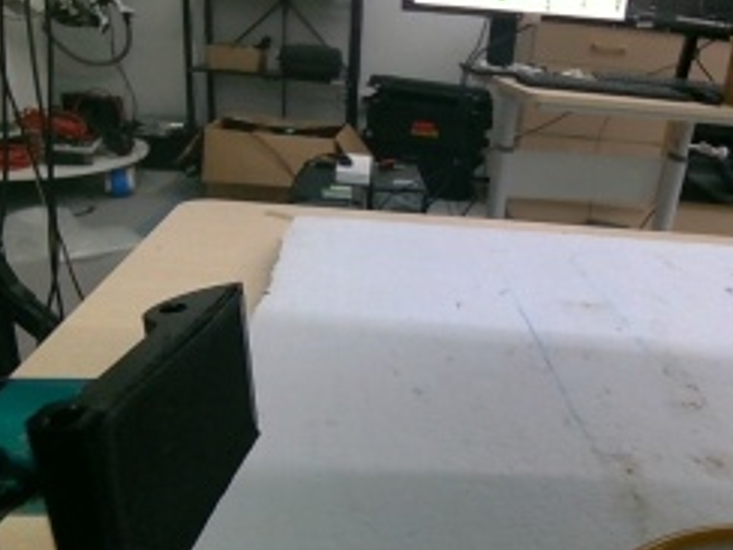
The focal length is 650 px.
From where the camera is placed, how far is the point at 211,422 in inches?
3.41

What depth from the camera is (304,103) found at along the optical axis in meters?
3.288

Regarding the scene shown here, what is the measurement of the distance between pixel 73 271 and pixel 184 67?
148.2cm

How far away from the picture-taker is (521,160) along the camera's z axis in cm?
196.6

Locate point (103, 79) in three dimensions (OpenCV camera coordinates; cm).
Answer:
(-120.5, -90.7, 323.3)

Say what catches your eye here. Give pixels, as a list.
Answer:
- tan cord (698, 539)

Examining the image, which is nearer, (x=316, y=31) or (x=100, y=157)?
(x=100, y=157)

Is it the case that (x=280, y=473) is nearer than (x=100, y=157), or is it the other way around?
(x=280, y=473)

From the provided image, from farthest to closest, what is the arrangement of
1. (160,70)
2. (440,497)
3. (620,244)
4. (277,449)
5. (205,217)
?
1. (160,70)
2. (205,217)
3. (620,244)
4. (277,449)
5. (440,497)

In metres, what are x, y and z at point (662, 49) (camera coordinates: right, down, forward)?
(1.187, -0.907, 2.497)

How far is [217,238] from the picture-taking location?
1.572 feet

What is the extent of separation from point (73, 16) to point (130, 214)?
0.788 meters

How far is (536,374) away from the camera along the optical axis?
281 mm

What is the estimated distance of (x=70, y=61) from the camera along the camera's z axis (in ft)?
10.432

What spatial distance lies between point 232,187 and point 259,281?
2375 mm

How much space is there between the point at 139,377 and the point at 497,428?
0.630ft

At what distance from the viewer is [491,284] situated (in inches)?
14.86

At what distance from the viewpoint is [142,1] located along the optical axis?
316.1 centimetres
